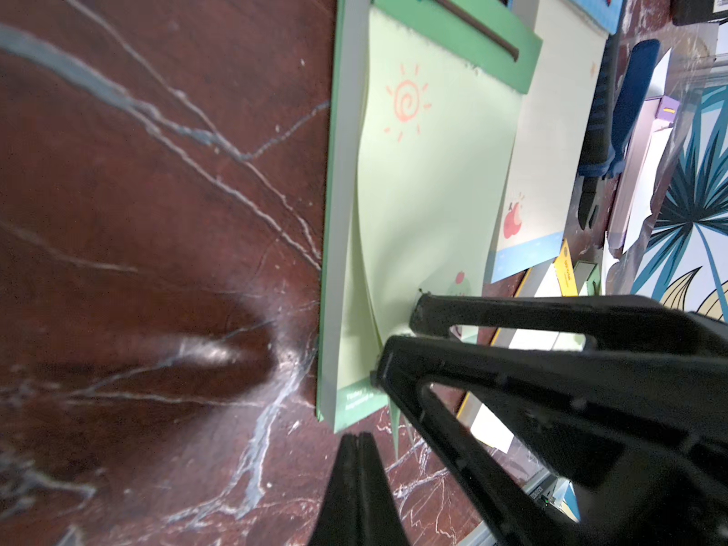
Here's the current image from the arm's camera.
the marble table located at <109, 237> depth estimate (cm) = 6.7
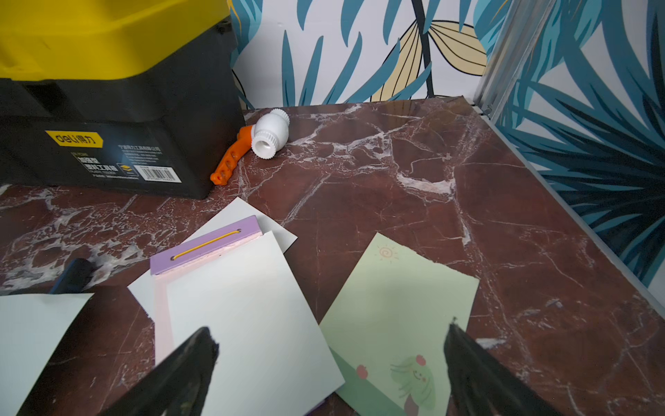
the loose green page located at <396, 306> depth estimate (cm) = 18.4
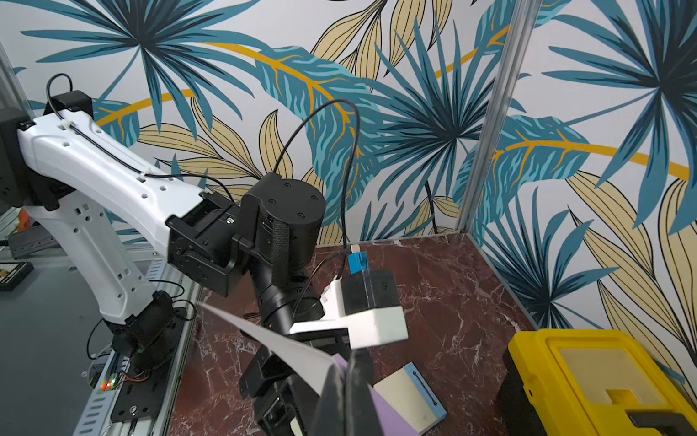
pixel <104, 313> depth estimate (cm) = 46.2
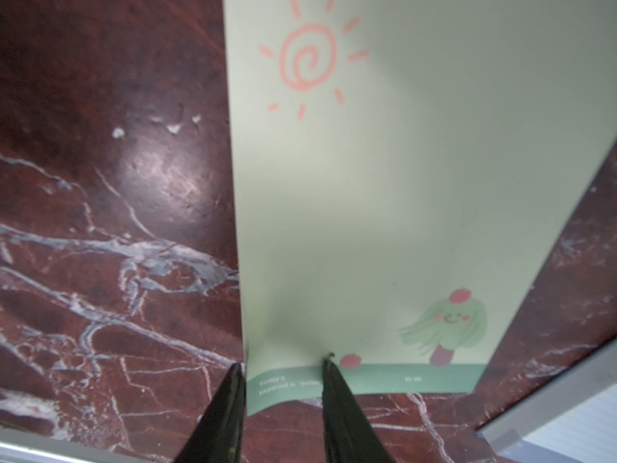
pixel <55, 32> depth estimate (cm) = 5.5
